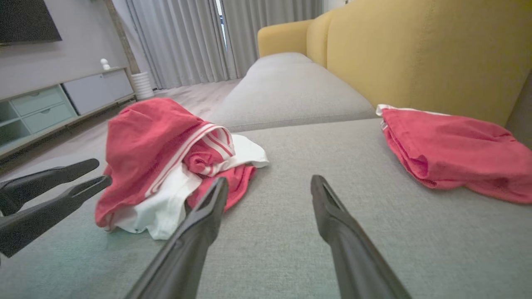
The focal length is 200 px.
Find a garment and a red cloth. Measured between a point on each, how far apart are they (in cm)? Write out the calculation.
Garment: at (156, 215), depth ≈ 21.7 cm
Red cloth: at (158, 135), depth ≈ 22.7 cm
Offset across the image ≈ 8.7 cm
Depth offset = 22.7 − 21.7 = 1.0 cm
Straight-line distance = √(offset across the image² + depth offset²) = √(8.7² + 1.0²) = 8.8 cm
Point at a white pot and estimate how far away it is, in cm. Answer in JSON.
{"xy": [143, 78], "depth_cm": 291.3}
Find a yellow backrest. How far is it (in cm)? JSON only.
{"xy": [433, 55], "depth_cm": 44.8}
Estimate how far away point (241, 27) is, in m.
3.141
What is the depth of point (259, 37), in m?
2.474
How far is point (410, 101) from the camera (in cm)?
51.9
